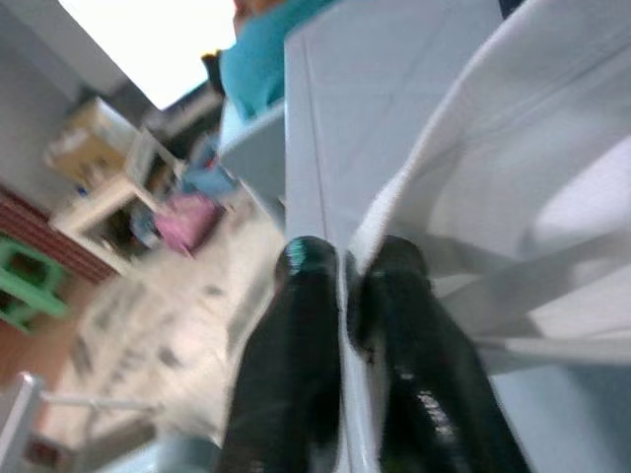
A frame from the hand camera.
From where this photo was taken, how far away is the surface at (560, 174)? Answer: Close to 0.098 metres.
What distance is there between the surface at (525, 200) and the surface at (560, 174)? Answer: That's roughly 0.010 metres.
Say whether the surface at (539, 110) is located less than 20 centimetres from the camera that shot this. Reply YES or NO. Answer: YES
